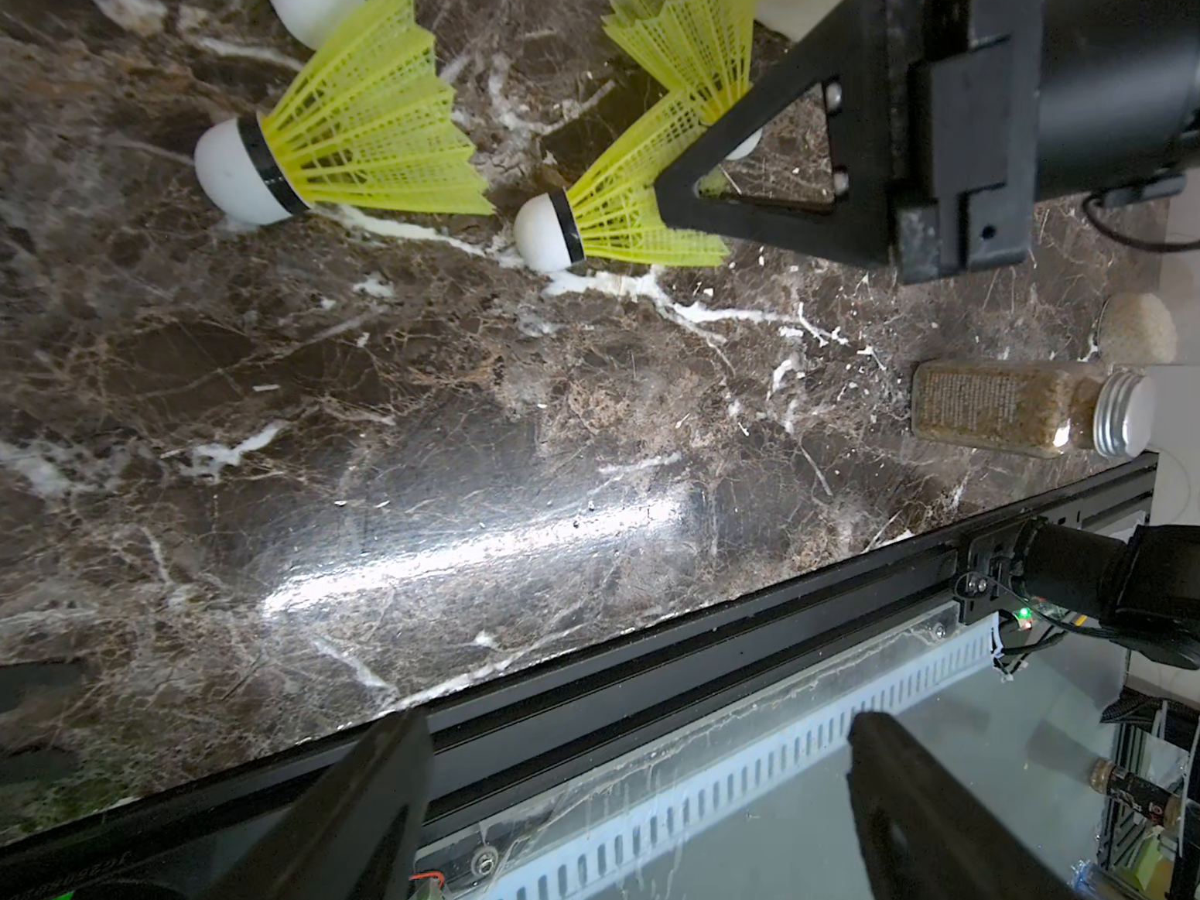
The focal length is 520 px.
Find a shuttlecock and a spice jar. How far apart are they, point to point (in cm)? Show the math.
Shuttlecock: pixel (357, 139), depth ≈ 14.8 cm
Spice jar: pixel (1038, 410), depth ≈ 29.5 cm
Offset in the image plane ≈ 31.5 cm
Depth offset = 29.5 - 14.8 = 14.7 cm
Straight-line distance = √(offset in the image plane² + depth offset²) = √(31.5² + 14.7²) = 34.8 cm
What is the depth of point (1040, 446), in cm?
29.8
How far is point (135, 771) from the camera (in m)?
0.17
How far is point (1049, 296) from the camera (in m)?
0.44
